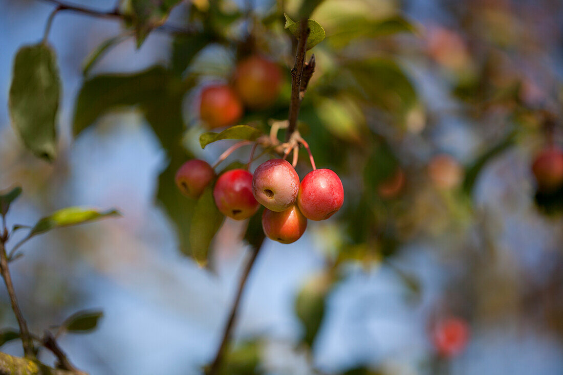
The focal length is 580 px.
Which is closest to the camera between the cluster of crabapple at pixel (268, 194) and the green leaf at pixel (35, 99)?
The cluster of crabapple.
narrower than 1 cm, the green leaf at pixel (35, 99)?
No.
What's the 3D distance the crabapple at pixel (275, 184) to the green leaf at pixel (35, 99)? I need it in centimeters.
Approximately 17.0 cm.
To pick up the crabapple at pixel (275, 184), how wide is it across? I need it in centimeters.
Approximately 2.2 cm.
